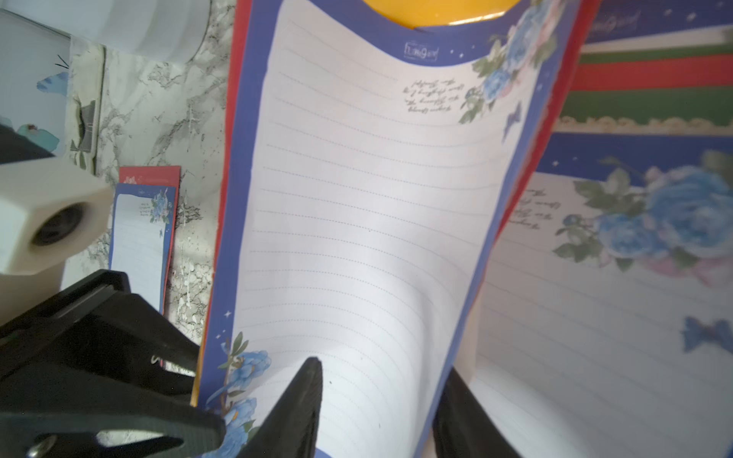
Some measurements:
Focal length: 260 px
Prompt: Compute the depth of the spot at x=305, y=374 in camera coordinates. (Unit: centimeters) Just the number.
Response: 8.4

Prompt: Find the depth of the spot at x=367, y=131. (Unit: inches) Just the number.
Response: 4.9

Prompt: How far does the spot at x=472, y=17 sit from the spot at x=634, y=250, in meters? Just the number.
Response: 0.104

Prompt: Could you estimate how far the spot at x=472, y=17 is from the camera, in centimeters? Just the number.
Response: 10.7

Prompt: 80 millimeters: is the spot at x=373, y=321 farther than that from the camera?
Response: yes

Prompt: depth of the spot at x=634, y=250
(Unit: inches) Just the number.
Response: 3.5

